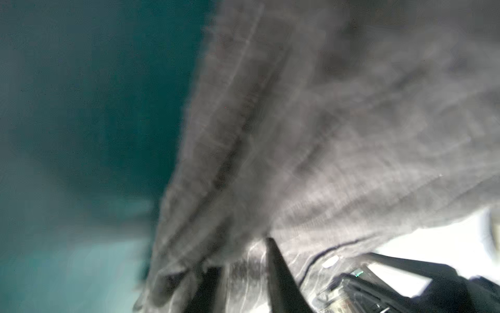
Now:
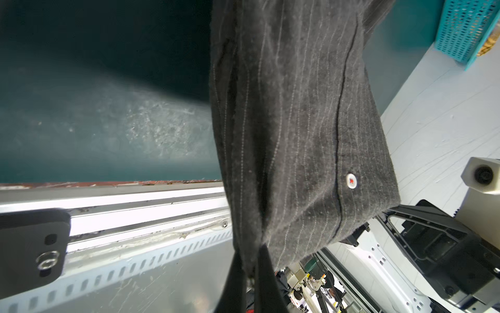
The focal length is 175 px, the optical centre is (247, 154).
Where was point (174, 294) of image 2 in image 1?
out of view
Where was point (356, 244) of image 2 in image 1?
out of view
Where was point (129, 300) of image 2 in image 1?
out of view
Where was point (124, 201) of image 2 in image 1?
out of view
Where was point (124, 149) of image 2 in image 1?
out of view
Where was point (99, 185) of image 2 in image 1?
out of view
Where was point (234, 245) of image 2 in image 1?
moved
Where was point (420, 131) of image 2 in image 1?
out of view
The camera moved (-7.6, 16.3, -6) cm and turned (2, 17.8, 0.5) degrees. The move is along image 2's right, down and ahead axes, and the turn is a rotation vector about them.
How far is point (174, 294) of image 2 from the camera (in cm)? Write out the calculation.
Same point in image 1: out of view, so can't triangulate
Depth ≈ 32.3 cm
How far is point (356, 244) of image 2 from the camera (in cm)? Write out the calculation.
Same point in image 1: out of view, so can't triangulate
Depth ≈ 41.0 cm
